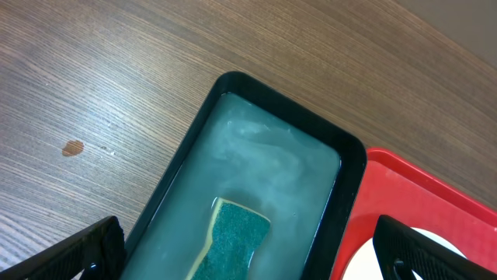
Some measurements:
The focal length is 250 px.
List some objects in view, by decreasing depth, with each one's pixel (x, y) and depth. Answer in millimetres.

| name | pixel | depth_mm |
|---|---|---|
| red tray | [391, 185] | 324 |
| black plastic tub | [321, 257] | 264 |
| green sponge | [234, 231] | 241 |

